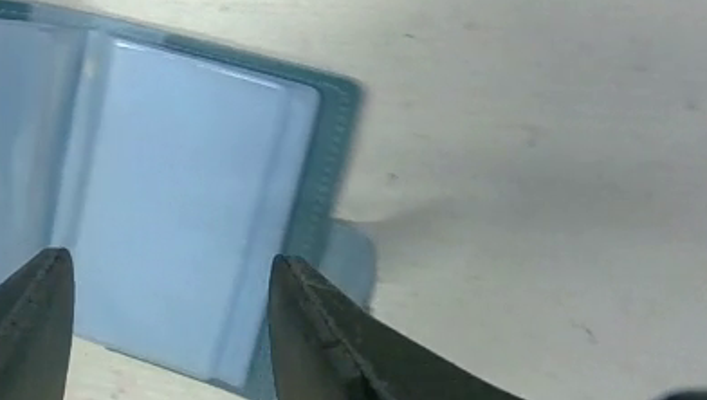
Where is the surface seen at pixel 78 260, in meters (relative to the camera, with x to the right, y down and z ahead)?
(-0.086, 0.019, 0.235)

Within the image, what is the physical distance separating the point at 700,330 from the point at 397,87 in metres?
0.105

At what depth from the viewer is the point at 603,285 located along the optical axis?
0.235 m

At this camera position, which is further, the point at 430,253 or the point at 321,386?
the point at 430,253

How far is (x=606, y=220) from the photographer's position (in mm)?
229

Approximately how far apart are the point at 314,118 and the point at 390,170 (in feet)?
0.086

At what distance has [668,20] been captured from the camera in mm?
215

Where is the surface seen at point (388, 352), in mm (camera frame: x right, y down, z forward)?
(4, 18, 96)

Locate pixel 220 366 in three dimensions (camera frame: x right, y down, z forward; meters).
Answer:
(-0.042, 0.052, 0.242)

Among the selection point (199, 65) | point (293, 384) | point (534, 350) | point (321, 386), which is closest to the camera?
point (321, 386)

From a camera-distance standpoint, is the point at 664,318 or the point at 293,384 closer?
the point at 293,384

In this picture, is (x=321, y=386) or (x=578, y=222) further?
(x=578, y=222)

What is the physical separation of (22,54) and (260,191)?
7.9 centimetres

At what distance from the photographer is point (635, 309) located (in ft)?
0.773

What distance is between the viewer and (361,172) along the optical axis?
0.755ft

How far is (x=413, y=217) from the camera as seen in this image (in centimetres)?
23.3

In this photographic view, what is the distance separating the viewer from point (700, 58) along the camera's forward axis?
21.7 centimetres

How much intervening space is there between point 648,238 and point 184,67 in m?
0.134

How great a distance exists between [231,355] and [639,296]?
0.116 metres

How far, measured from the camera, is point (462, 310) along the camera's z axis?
0.239 meters

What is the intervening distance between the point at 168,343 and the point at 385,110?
0.318 ft

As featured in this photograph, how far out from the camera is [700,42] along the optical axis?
21.6 cm

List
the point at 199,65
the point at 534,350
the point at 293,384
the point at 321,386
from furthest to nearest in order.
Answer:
the point at 534,350 > the point at 199,65 > the point at 293,384 > the point at 321,386
